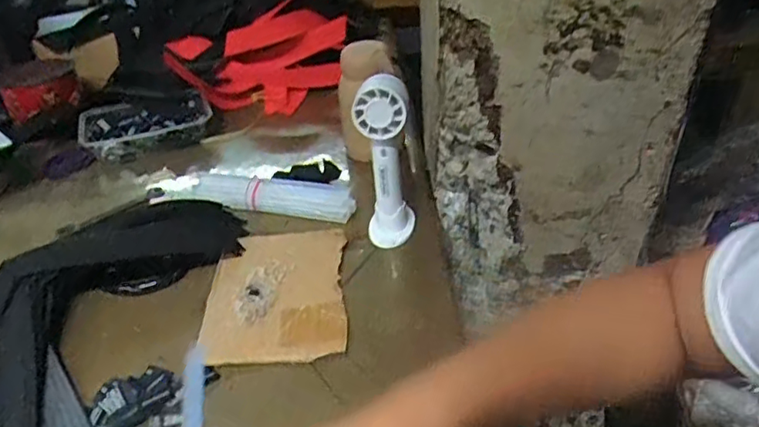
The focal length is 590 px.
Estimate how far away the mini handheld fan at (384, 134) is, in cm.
57.8
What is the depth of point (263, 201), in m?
0.65
